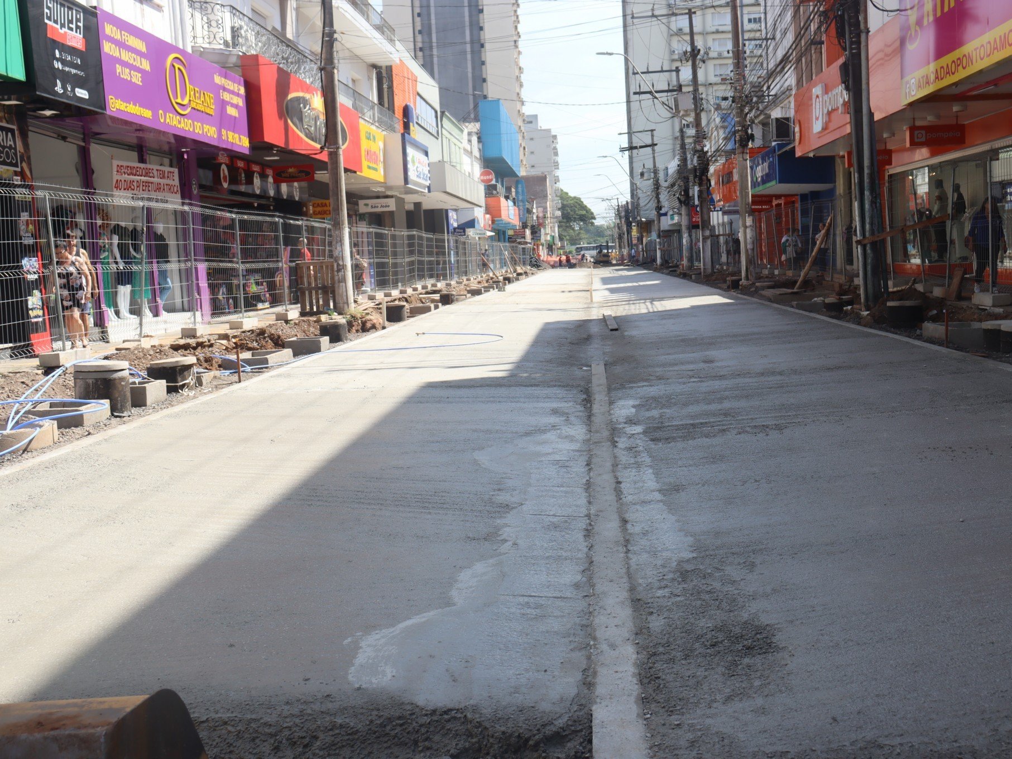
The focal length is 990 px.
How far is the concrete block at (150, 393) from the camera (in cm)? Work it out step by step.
Endpoints: (130, 392), (166, 392)
True size ≈ 36.3 cm
Size in pixels = 166 - 130 = 36 px
Depth = focal length * true size / size in pixels = 990 * 36.3 / 36 = 998.2 cm
